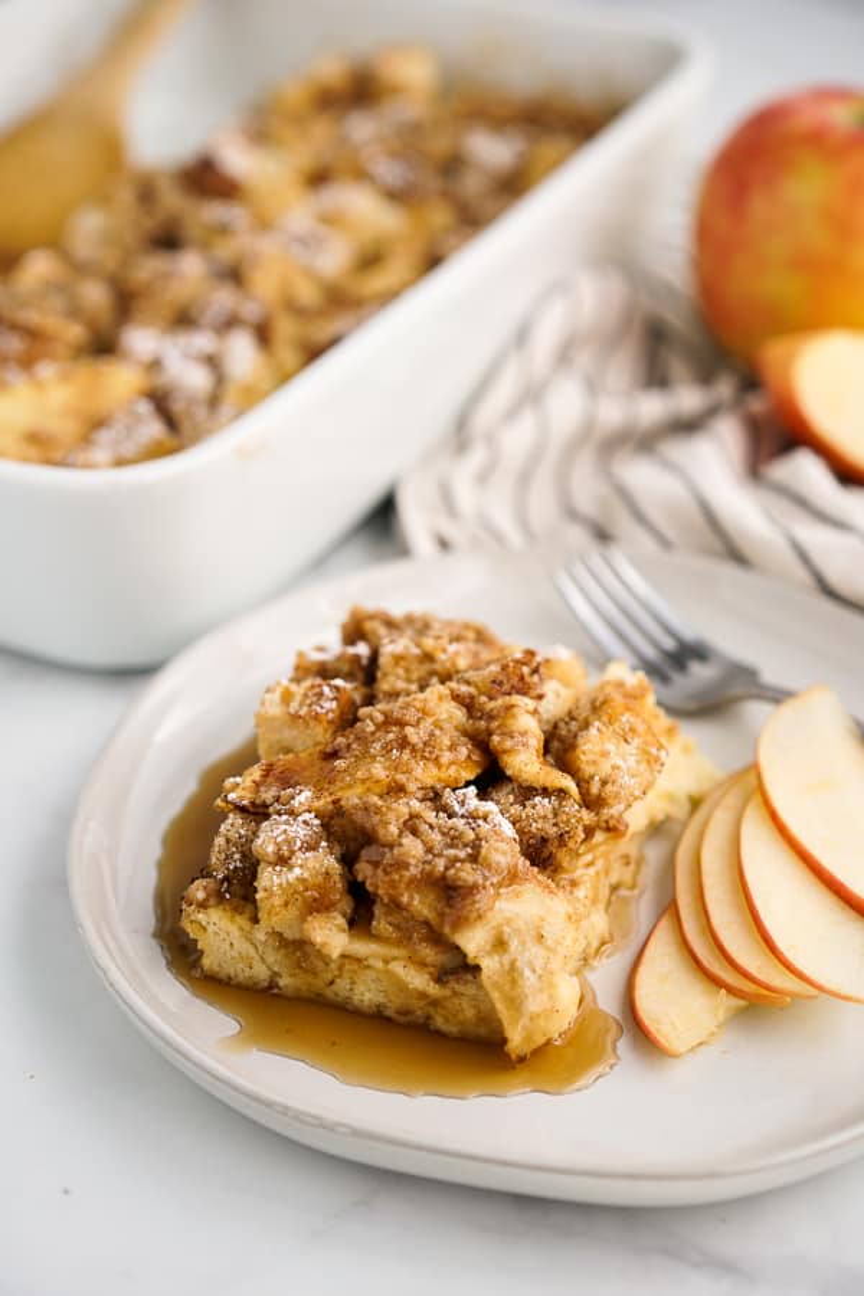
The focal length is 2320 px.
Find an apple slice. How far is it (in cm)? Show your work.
Position in the image: (733, 897)
Edge pixels: (730, 779), (768, 990)
Span in the image = sqrt((768 - 730)**2 + (990 - 779)**2) = 214 px
True span ~ 4.8 cm
Depth = focal length * true span / span in the image = 2320 * 4.8 / 214 = 52.0 cm
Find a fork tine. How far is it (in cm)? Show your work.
Position in the image: (619, 621)
Edge pixels: (570, 562), (667, 678)
Span in the image = sqrt((667 - 570)**2 + (678 - 562)**2) = 151 px
True span ~ 4.1 cm
Depth = focal length * true span / span in the image = 2320 * 4.1 / 151 = 63.0 cm
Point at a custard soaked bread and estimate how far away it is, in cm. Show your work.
Position in the image: (437, 830)
Edge pixels: (186, 929), (678, 730)
Span in the image = sqrt((678 - 186)**2 + (929 - 730)**2) = 531 px
True span ~ 12.0 cm
Depth = focal length * true span / span in the image = 2320 * 12.0 / 531 = 52.4 cm
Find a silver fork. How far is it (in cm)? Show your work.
Position in the image: (654, 634)
Edge pixels: (565, 565), (781, 700)
Span in the image = sqrt((781 - 565)**2 + (700 - 565)**2) = 255 px
True span ~ 6.9 cm
Depth = focal length * true span / span in the image = 2320 * 6.9 / 255 = 62.8 cm
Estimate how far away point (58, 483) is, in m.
0.593
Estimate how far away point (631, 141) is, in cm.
77.2
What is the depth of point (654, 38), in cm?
83.2
